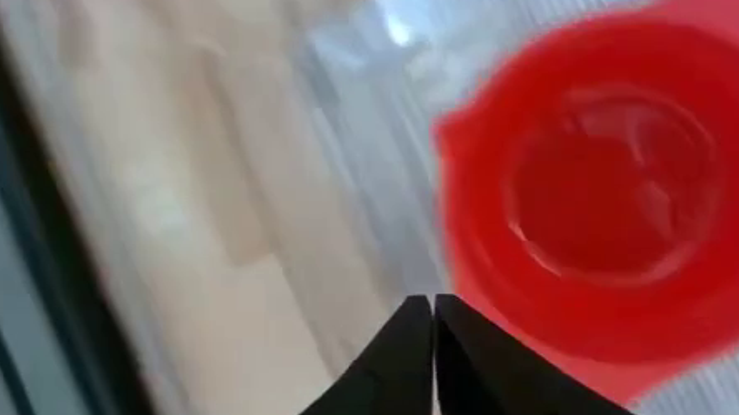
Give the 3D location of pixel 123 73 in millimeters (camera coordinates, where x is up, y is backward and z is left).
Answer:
(60, -244, 110)

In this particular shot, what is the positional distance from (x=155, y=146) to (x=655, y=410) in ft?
0.736

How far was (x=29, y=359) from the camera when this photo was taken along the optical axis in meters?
0.267

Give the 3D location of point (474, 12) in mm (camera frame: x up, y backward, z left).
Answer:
(68, -189, -37)

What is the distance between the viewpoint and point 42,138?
0.869 ft

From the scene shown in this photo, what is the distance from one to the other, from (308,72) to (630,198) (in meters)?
0.126

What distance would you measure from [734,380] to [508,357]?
14.0 centimetres

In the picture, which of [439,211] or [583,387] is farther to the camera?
[439,211]

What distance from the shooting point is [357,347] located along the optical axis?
0.215 metres

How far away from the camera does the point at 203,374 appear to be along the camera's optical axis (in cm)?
24.3

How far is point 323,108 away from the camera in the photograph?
0.212 metres

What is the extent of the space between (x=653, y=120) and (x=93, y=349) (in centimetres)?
25.3

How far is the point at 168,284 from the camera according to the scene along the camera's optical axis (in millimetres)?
246

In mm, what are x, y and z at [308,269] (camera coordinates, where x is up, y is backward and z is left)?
(-26, -220, 25)

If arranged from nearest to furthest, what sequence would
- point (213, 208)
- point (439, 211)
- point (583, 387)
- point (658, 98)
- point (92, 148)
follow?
point (583, 387) → point (658, 98) → point (439, 211) → point (213, 208) → point (92, 148)

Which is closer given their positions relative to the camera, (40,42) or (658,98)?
(658,98)

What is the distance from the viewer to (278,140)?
0.220 m

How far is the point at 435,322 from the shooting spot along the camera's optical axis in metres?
0.092

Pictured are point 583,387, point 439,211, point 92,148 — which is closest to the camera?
point 583,387

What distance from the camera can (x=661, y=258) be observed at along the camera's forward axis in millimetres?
171

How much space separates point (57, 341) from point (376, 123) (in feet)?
0.613

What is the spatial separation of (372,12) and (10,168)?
189 mm
